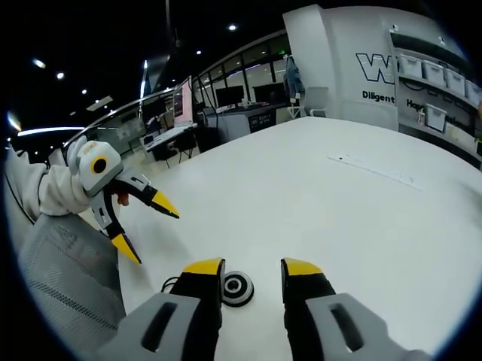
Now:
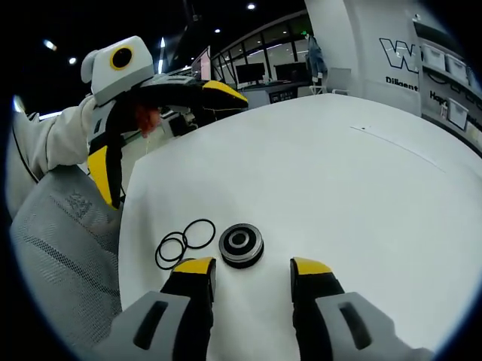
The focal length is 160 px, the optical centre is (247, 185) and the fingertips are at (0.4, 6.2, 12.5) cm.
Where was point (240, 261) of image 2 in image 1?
[235, 303]
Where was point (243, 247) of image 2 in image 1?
[237, 292]
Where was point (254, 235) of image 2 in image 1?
[245, 281]
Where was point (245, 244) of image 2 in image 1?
[239, 290]
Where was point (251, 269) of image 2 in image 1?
[245, 306]
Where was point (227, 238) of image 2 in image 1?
[223, 284]
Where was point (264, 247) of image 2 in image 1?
[254, 288]
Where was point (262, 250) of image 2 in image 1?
[253, 291]
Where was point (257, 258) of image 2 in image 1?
[249, 298]
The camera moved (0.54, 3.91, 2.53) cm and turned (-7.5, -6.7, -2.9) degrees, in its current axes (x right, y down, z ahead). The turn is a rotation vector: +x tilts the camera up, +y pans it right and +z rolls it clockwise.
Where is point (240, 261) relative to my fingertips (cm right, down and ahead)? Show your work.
Same point in image 1: (235, 303)
Lens distortion: too large to triangulate
Depth: about 12.6 cm
Right of the camera: about -0.6 cm
Down from the camera: about 6.6 cm
Offset = (right, down, depth) - fingertips = (-0.6, 6.6, 12.6) - (0.4, 6.2, 12.5) = (-1.0, 0.4, 0.1) cm
Between the fingers? yes
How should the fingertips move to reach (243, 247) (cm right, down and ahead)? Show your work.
Same point in image 1: (237, 292)
Lens distortion: too large to triangulate
Depth: about 13.3 cm
Right of the camera: about -0.4 cm
Down from the camera: about 5.5 cm
Offset = (right, down, depth) - fingertips = (-0.4, 5.5, 13.3) - (0.4, 6.2, 12.5) = (-0.8, -0.7, 0.8) cm
Between the fingers? maybe
